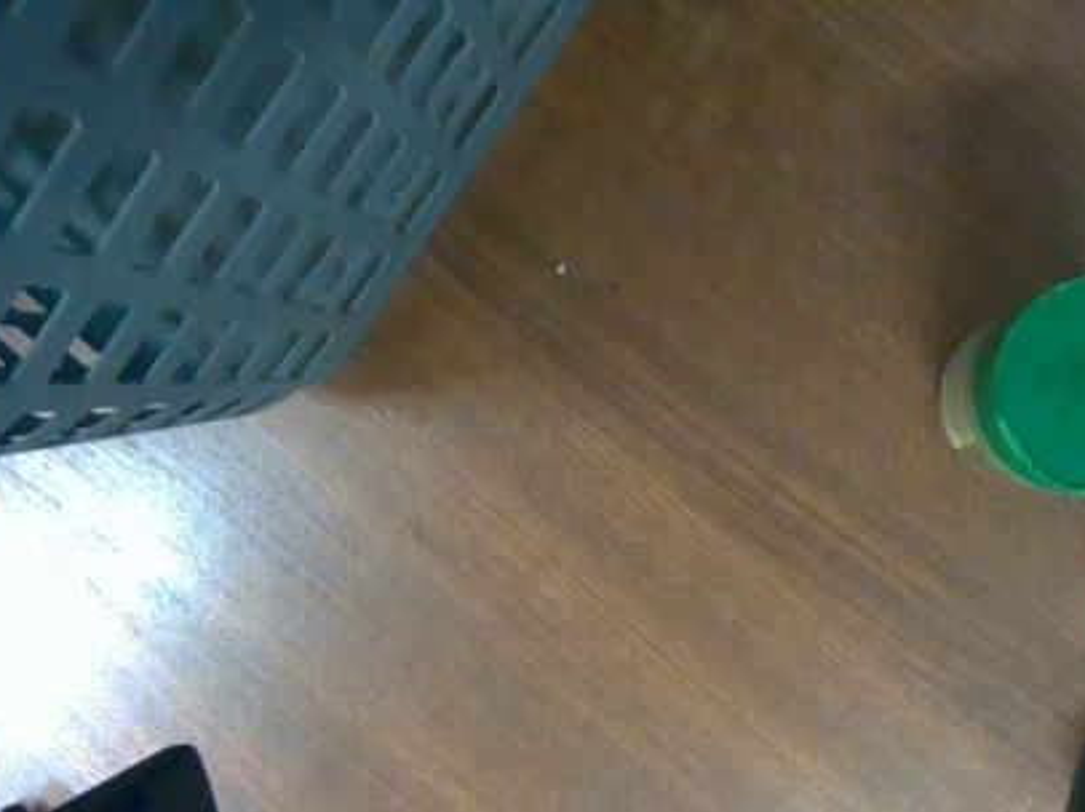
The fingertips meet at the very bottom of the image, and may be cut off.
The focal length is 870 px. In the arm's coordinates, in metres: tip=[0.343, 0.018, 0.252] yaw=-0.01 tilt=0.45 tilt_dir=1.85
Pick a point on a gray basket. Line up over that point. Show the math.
Gray basket: at (126, 185)
Where the gripper would land: (735, 553)
Offset right in the image ≈ -0.125 m
Offset up in the image ≈ 0.095 m
Image right, in the arm's axes = (cos(yaw), sin(yaw)) = (cos(-0.01), sin(-0.01)) = (1.000, -0.010)
Image up, in the arm's axes = (-sin(yaw), cos(yaw)) = (0.010, 1.000)
Move = offset right · image right + offset up · image up = -0.125 · (1.000, -0.010) + 0.095 · (0.010, 1.000) = (-0.124, 0.096) m
Target = tip + move = (0.343, 0.018) + (-0.124, 0.096) = (0.219, 0.114) m
Length of the move = √((-0.124)² + 0.096²) = 0.157 m
Lined up already (within 0.02 m)? 0.157 ≥ 0.02, so no
